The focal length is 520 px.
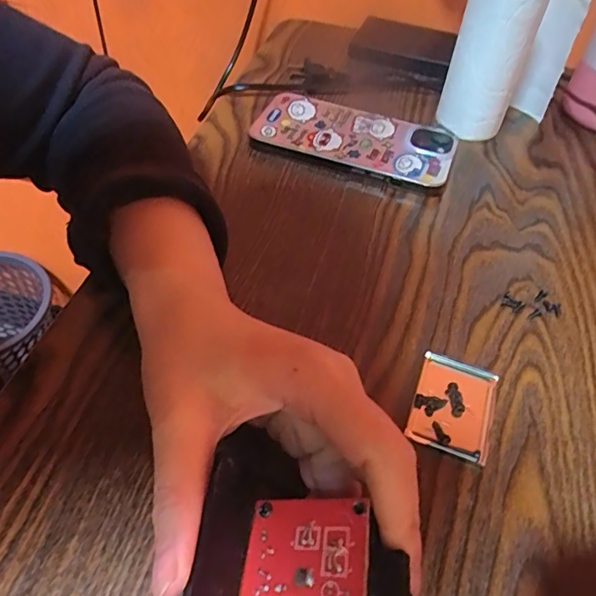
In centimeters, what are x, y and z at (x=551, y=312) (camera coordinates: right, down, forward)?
(14.6, 0.8, 29.7)

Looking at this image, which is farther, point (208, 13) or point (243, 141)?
point (208, 13)

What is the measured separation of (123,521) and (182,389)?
77 mm

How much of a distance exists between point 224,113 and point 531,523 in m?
0.365

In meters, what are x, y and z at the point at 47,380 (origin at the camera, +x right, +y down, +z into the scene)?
(-0.122, 0.040, 0.252)

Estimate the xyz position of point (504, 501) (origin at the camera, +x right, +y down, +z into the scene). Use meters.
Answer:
(0.090, 0.089, 0.226)

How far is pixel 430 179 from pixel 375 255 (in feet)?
0.271

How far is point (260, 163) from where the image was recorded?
391 millimetres

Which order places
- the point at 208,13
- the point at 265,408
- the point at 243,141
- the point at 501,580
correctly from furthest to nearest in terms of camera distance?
the point at 208,13 > the point at 243,141 > the point at 501,580 > the point at 265,408

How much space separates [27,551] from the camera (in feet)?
0.658

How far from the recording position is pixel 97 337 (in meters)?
0.271

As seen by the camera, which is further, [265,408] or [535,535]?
[535,535]

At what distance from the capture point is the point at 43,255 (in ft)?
3.382

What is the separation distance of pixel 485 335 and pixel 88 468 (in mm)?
211

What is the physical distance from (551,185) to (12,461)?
1.277 ft

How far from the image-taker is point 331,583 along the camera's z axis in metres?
0.144

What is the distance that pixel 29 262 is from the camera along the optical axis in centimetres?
100.6

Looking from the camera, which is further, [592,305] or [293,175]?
[293,175]

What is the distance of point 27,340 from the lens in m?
0.932

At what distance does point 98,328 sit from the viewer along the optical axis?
0.899ft

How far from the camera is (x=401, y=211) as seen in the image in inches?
14.56

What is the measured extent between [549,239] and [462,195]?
70 mm

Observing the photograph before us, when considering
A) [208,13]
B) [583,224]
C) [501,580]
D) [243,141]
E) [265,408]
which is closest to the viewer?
[265,408]
